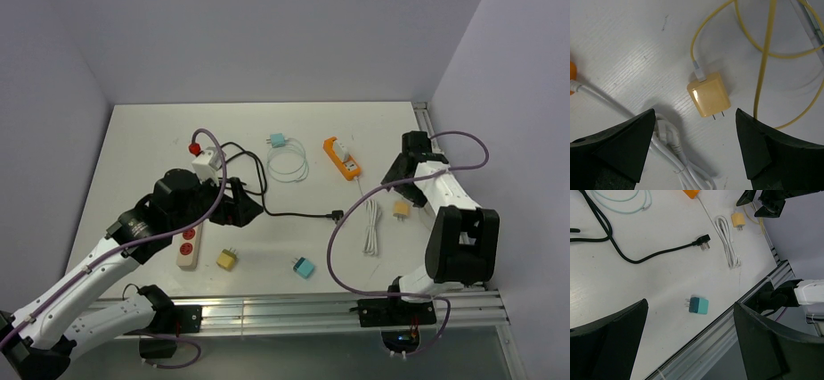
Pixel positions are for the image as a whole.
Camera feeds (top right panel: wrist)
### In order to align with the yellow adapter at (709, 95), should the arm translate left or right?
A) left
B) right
B) right

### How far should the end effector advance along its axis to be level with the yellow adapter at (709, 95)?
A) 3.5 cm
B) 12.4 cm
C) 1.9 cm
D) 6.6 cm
A) 3.5 cm

